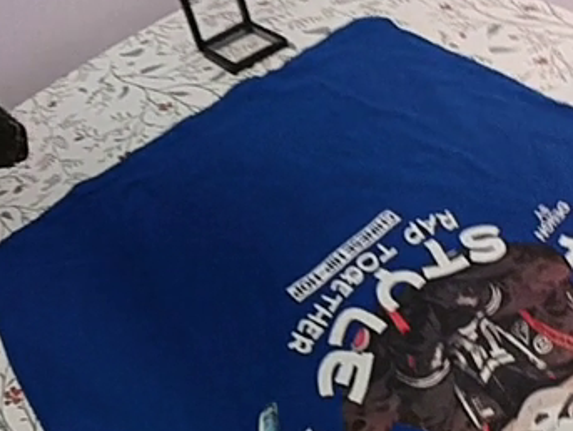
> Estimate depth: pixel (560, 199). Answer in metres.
That's 0.367 metres.
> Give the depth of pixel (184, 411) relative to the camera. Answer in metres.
The camera is 0.314 metres from pixel (184, 411).
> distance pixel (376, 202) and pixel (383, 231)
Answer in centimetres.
roughly 2.8 centimetres
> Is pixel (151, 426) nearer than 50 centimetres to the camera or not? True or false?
True.
